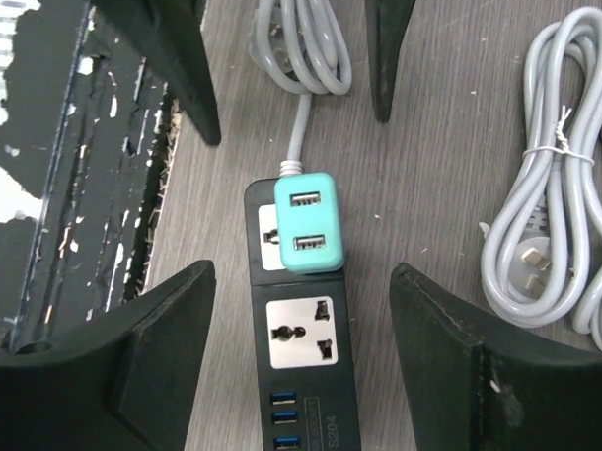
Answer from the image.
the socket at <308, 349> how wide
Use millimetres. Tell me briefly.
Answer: Close to 33 mm.
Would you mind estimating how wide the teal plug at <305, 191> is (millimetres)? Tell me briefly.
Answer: About 25 mm across.
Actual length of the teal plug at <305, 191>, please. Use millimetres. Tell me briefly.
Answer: Roughly 41 mm at its longest.
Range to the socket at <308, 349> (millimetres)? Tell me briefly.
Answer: 214 mm, roughly.
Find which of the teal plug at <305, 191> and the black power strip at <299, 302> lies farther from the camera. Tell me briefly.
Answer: The black power strip is deeper.
